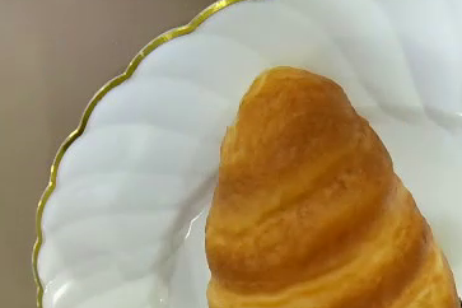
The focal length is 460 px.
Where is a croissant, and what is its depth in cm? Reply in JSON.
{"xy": [335, 307], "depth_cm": 10.5}
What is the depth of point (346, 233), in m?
0.102
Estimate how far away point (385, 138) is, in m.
0.126
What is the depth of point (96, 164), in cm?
12.0
